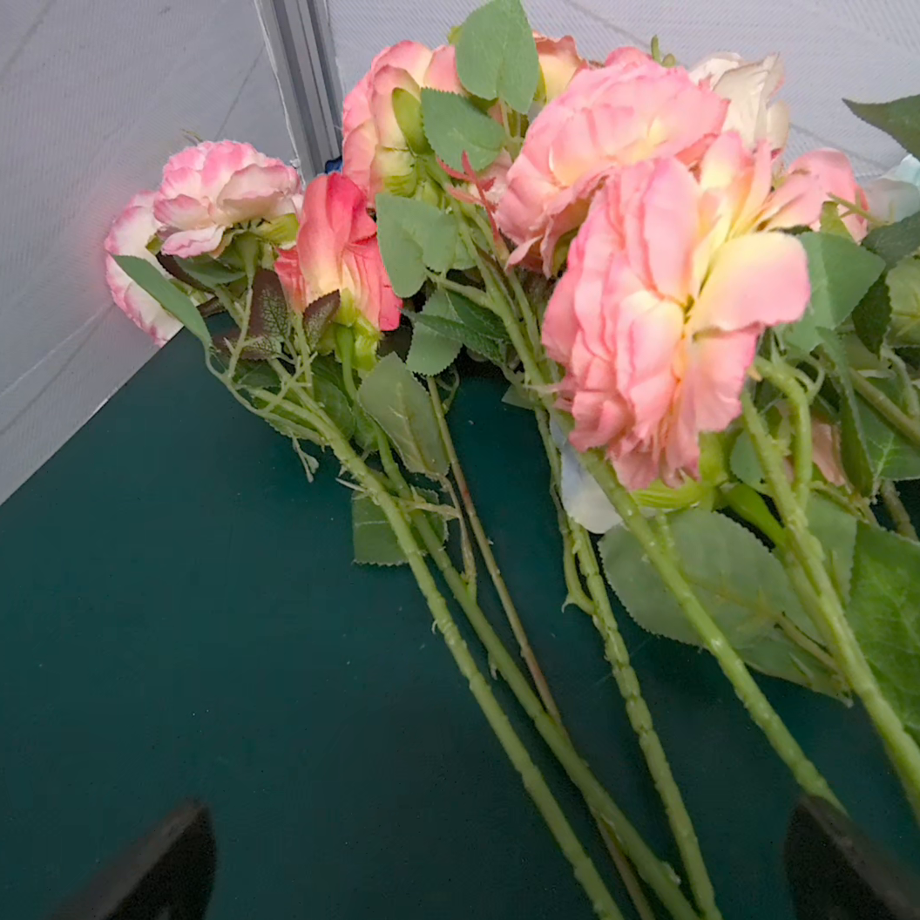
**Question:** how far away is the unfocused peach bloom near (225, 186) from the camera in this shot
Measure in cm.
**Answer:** 25.1cm

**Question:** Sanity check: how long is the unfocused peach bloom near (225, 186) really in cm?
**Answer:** 5.6cm

